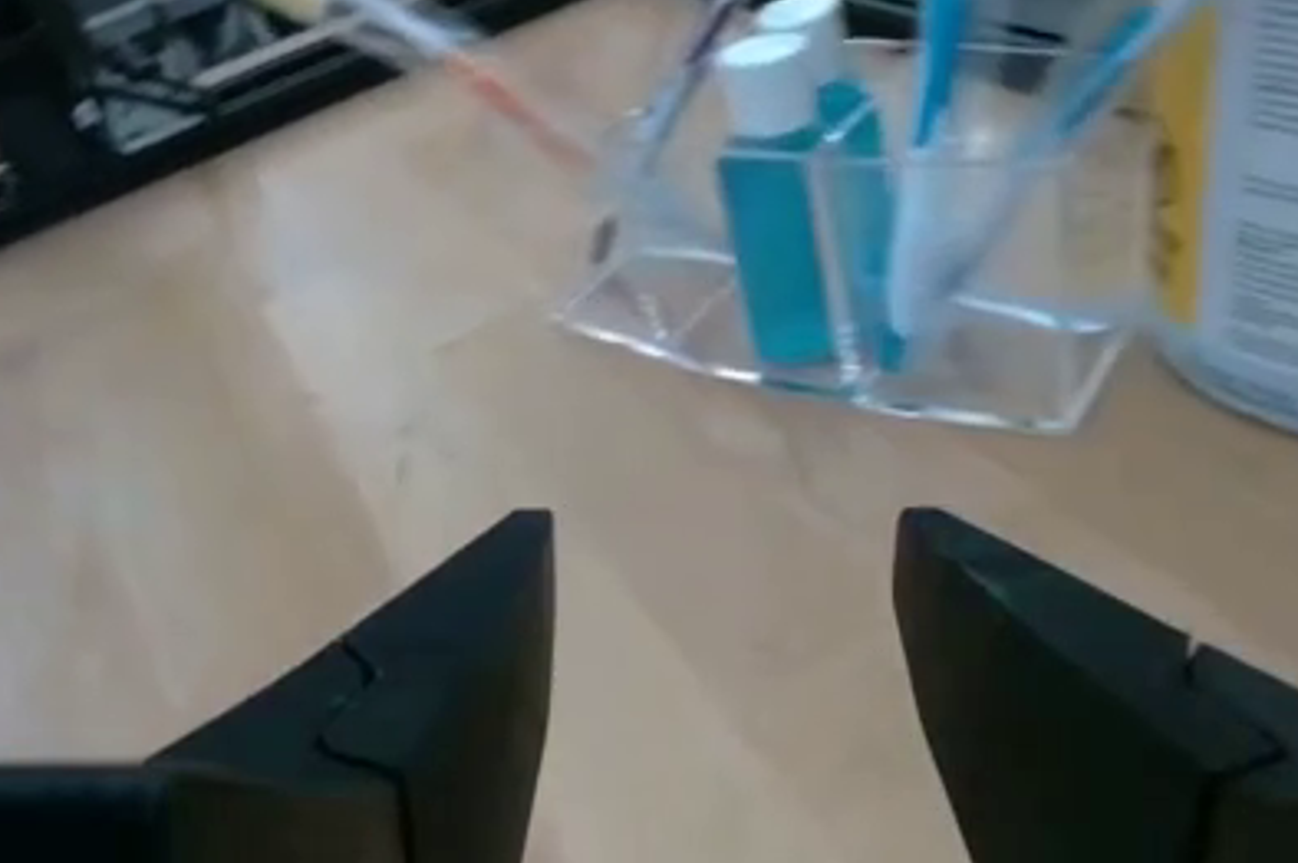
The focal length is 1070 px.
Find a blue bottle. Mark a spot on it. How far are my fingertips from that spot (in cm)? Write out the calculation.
Where the fingertips would meet: pixel (724, 549), depth ≈ 10.9 cm
Blue bottle: pixel (765, 80), depth ≈ 26.6 cm
Ahead = object depth - fingertip depth = 26.6 - 10.9 = 15.7 cm
Right of the fingertips ≈ 2.6 cm
Down from the fingertips ≈ -9.0 cm
Total distance = √(ahead² + right² + down²) = √(15.7² + 2.6² + (-9.0)²) = 18.3 cm
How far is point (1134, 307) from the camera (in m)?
0.29
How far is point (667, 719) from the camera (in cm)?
23.6
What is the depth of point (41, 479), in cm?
38.0
